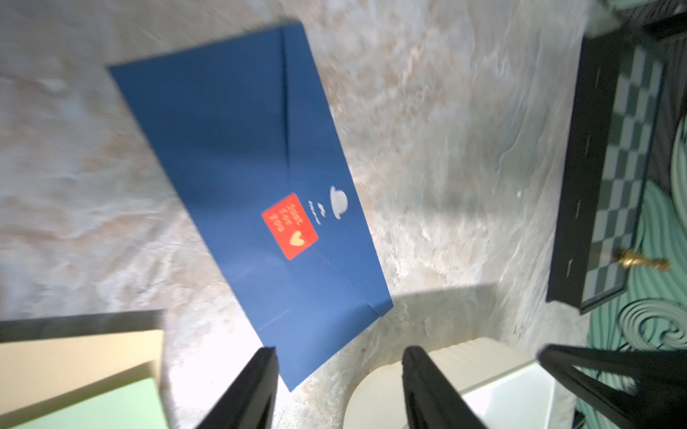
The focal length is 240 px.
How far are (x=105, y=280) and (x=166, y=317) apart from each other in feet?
0.119

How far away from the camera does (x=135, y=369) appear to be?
0.133 metres

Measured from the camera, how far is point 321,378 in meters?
0.199

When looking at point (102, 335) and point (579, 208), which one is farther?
point (579, 208)

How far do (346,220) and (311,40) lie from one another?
4.72 inches

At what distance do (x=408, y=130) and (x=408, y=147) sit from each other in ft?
0.043

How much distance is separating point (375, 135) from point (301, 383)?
0.194 meters

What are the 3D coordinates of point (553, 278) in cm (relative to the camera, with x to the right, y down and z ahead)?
(31.4, 8.9, 36.8)

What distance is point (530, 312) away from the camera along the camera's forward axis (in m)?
0.364

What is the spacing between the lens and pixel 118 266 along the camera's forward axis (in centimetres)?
12.9

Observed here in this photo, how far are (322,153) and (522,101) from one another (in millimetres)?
261

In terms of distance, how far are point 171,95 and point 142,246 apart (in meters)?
0.079

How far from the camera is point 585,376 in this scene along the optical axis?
0.163 meters

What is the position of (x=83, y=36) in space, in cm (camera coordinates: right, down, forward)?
(-12.2, -7.8, 11.3)

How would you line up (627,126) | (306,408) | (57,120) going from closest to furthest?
(57,120)
(306,408)
(627,126)

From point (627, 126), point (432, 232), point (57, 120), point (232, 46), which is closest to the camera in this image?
point (57, 120)

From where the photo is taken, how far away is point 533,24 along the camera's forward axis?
0.912 feet

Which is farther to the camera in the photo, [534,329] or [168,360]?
[534,329]

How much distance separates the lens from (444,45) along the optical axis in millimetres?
220

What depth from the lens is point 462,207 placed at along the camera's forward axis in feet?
0.848

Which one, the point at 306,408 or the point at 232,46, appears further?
the point at 306,408

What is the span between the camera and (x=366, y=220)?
0.203 m

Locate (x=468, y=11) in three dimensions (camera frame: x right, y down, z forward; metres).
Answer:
(0.116, -0.175, 0.229)
